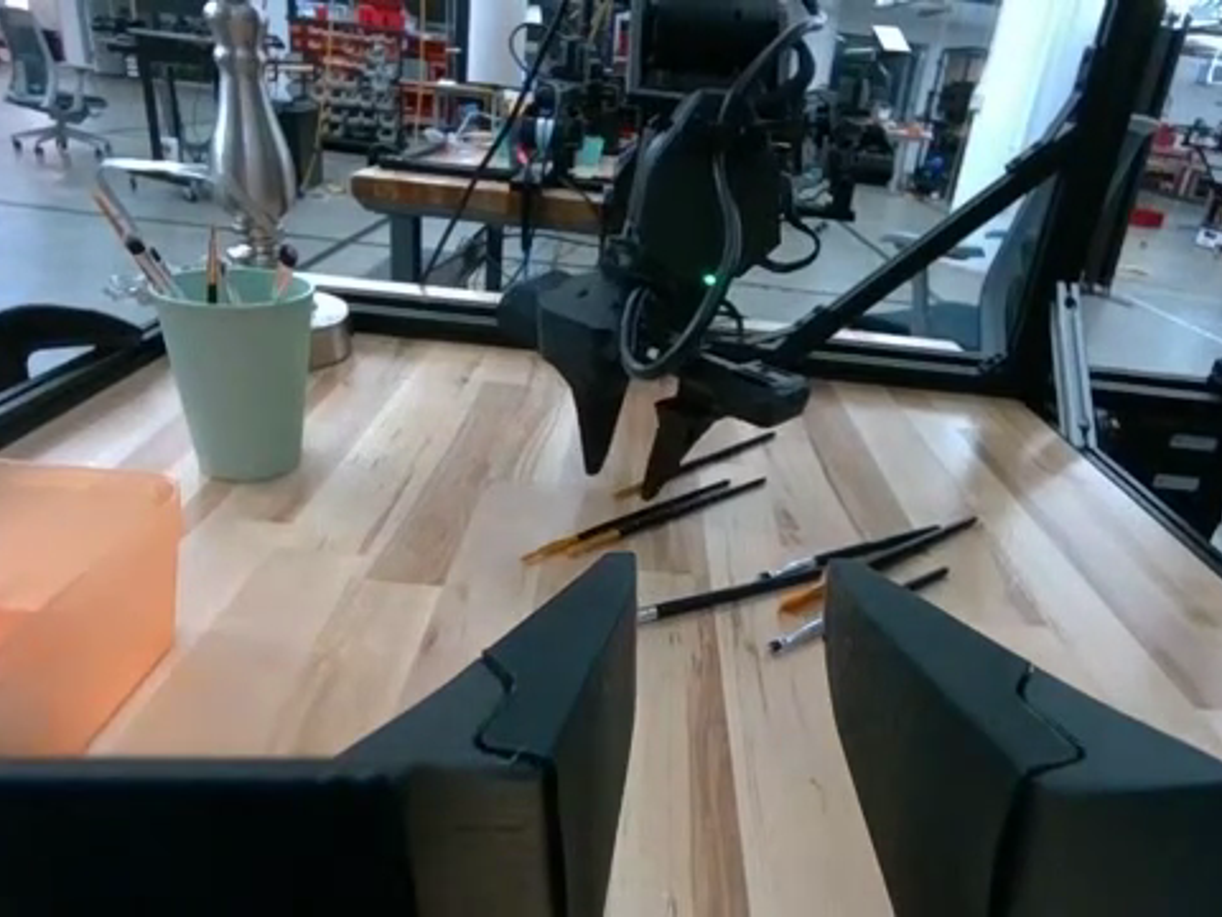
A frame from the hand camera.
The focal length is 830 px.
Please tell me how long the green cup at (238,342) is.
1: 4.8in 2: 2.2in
1
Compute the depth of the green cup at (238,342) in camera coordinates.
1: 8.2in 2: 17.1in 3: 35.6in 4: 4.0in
2
